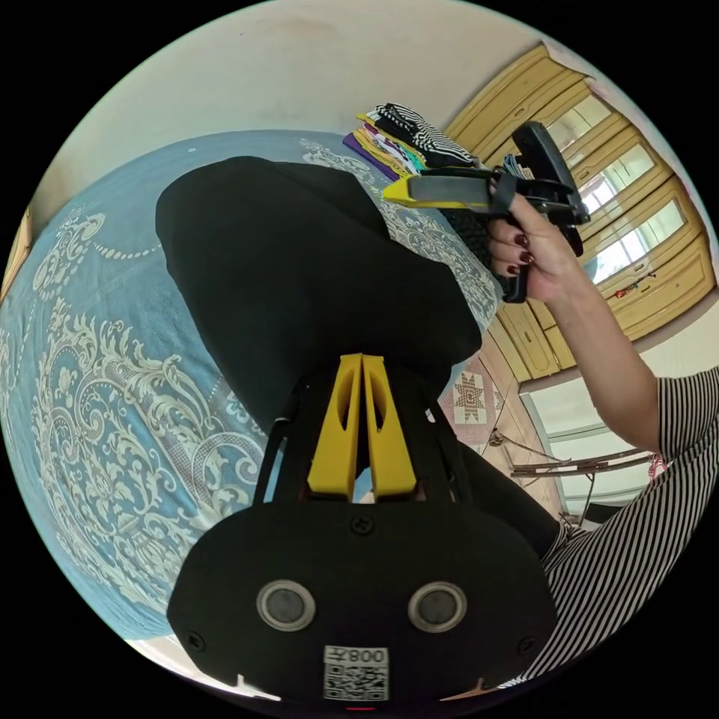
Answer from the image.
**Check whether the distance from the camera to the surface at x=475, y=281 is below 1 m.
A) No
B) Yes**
B

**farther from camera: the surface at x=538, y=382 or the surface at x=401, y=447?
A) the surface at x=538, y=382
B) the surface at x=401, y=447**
A

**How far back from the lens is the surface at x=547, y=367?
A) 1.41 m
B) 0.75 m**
A

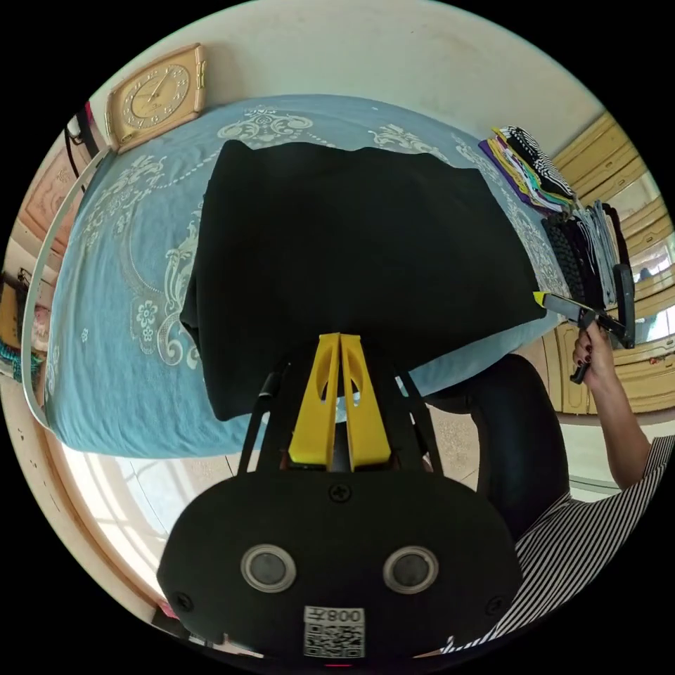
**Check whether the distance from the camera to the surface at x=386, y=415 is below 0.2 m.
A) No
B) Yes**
B

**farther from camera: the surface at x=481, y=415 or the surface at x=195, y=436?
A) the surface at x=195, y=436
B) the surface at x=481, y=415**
B

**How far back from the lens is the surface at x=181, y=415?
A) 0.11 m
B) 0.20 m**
B

